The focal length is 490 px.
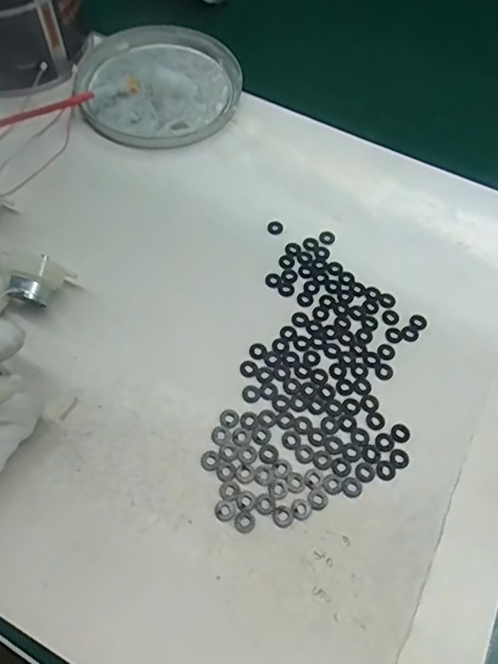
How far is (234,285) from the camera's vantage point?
0.323 meters

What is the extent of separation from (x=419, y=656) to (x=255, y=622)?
0.254ft

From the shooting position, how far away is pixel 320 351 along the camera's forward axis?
300mm

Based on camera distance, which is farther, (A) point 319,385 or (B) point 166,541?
(A) point 319,385

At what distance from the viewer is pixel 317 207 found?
351mm

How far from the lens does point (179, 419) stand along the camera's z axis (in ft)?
0.908

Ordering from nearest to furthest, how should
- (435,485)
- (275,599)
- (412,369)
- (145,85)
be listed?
(275,599) < (435,485) < (412,369) < (145,85)

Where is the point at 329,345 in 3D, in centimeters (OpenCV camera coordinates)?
(4.9, 0.8, 30.2)

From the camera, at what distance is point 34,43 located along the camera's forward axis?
1.200 feet

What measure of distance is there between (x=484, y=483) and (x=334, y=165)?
0.240m

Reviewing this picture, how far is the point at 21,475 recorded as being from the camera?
0.845 feet

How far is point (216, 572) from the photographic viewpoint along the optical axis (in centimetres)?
23.9

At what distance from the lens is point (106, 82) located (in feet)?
1.299

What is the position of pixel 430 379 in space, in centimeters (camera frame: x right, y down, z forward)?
(10.9, 2.9, 29.4)

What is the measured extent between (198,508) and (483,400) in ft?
0.576

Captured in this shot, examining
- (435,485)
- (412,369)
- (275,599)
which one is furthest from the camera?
(412,369)

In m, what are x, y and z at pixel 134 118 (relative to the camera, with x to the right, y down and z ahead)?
(-0.089, -0.167, 0.385)

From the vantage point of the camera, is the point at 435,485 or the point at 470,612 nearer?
the point at 470,612

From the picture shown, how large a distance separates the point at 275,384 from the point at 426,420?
0.088 metres

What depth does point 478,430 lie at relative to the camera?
0.282 m

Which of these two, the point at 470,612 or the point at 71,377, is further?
the point at 71,377

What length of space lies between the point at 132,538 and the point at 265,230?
0.210 m

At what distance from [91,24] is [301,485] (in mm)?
412
